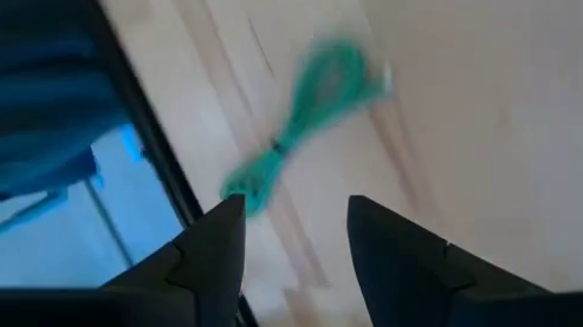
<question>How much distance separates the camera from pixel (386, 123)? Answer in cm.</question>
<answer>22.4</answer>
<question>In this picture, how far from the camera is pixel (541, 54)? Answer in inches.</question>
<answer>7.0</answer>
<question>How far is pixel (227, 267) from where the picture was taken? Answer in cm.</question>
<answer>7.8</answer>
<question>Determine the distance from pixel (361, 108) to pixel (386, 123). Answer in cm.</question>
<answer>1.7</answer>
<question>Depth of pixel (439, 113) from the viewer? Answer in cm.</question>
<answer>20.9</answer>
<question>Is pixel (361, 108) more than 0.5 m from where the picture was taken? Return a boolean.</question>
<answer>False</answer>
